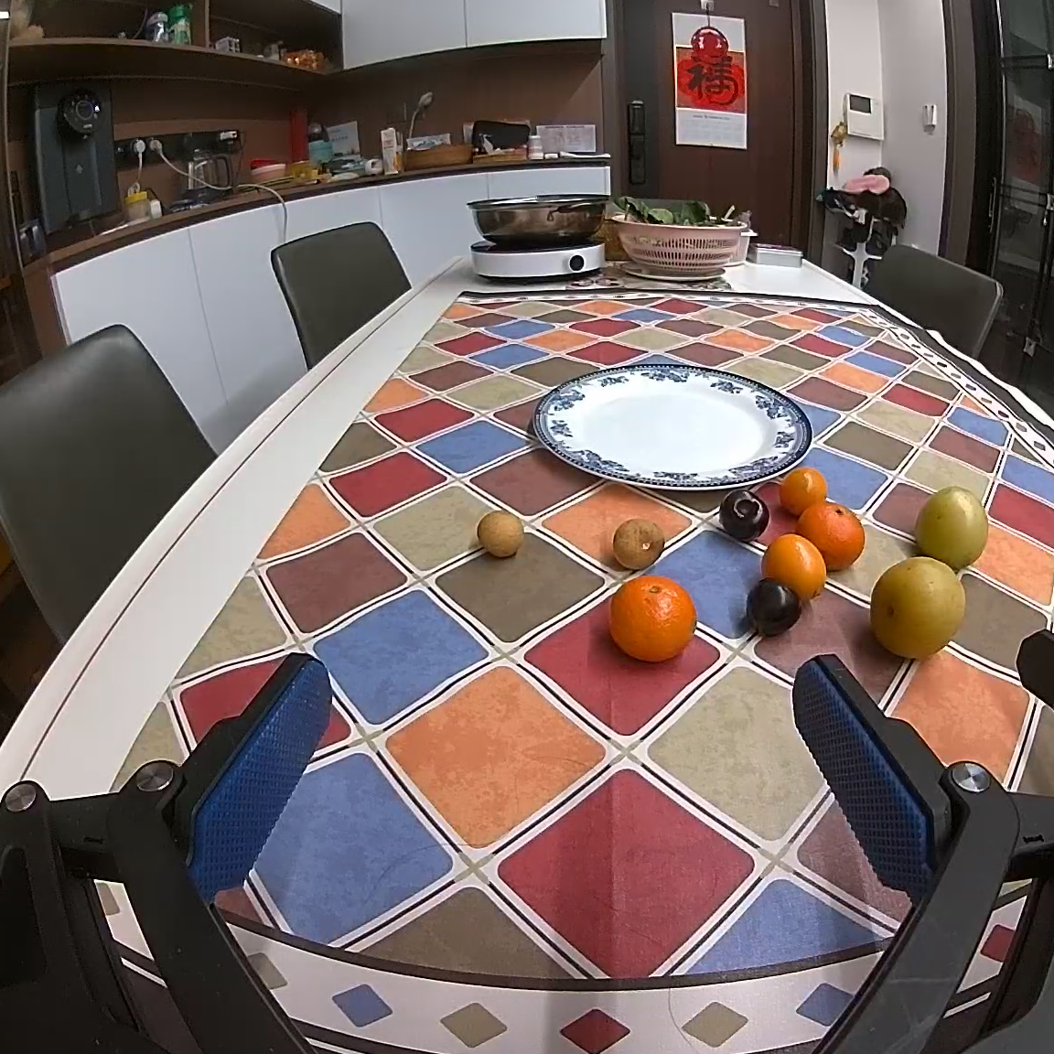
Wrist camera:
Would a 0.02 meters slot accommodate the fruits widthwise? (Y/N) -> N
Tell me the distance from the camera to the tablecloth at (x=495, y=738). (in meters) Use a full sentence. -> The camera is separated from the tablecloth by 0.218 meters.
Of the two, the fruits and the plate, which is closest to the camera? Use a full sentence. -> When the fruits and the plate are compared by distance to the camera, the closer is the fruits.
